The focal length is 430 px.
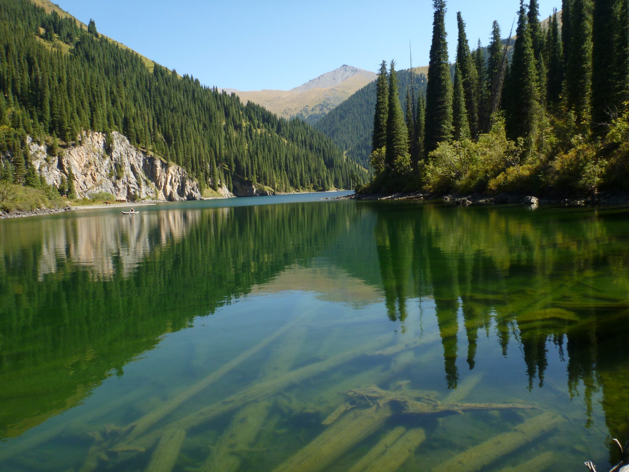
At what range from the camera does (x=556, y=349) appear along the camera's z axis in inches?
300

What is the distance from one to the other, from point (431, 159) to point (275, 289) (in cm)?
5399

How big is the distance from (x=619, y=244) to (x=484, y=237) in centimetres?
591

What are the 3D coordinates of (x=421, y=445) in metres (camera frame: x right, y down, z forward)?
(1.30, 2.53, 5.19)

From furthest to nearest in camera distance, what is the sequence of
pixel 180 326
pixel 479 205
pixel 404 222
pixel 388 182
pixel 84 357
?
pixel 388 182
pixel 479 205
pixel 404 222
pixel 180 326
pixel 84 357

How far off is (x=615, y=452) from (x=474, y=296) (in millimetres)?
6812

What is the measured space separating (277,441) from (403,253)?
47.1ft

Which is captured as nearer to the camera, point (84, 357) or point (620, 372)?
point (620, 372)

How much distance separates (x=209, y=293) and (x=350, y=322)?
571cm

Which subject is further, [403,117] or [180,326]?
[403,117]

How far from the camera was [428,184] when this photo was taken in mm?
63594

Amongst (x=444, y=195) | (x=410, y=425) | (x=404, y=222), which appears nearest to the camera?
(x=410, y=425)

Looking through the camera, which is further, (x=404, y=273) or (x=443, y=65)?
(x=443, y=65)

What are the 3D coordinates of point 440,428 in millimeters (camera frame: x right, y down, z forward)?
(1624, 2473, 5512)

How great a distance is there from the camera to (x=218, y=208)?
253ft

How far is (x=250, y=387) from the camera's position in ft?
23.0

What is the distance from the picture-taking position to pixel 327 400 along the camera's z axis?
6410 millimetres

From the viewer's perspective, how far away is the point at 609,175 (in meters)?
33.2

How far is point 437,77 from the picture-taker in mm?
66750

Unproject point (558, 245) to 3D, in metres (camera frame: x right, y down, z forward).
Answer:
(10.10, 0.40, 17.75)

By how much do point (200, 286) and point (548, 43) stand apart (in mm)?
82546

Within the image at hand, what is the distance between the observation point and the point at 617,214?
2648 cm

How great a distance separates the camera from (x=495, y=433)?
5.36 m
